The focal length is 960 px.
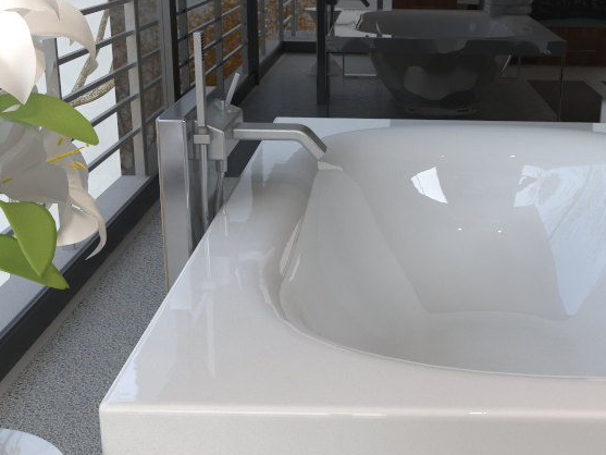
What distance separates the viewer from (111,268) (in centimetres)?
326

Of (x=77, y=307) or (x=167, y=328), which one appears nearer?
(x=167, y=328)

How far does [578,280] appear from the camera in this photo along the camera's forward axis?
272cm

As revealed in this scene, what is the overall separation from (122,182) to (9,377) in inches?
144

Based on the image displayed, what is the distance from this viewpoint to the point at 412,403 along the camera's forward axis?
48.6 inches

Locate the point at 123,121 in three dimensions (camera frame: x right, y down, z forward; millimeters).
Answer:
(-1115, -662, 6186)

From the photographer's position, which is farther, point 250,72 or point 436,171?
point 250,72

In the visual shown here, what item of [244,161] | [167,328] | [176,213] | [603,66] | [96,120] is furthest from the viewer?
[96,120]

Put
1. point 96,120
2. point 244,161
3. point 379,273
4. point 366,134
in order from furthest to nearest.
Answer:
point 96,120
point 244,161
point 366,134
point 379,273

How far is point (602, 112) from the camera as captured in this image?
4.16 m

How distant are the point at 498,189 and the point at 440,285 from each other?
0.35 metres

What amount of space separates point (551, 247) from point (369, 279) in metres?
0.60

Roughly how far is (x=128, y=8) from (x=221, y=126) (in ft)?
14.5

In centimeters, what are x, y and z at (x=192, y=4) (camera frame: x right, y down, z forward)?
(-47, -95, 419)

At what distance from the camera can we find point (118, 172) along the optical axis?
4.50m

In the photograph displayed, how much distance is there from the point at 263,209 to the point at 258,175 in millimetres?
296

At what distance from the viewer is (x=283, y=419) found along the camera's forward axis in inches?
48.5

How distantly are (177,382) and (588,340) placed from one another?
152 centimetres

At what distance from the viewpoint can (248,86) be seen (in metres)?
4.27

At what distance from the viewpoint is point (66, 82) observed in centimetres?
381

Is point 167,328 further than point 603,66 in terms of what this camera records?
No

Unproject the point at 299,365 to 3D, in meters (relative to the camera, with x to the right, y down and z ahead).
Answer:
(0.00, 0.19, 1.35)

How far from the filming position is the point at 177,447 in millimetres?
1258
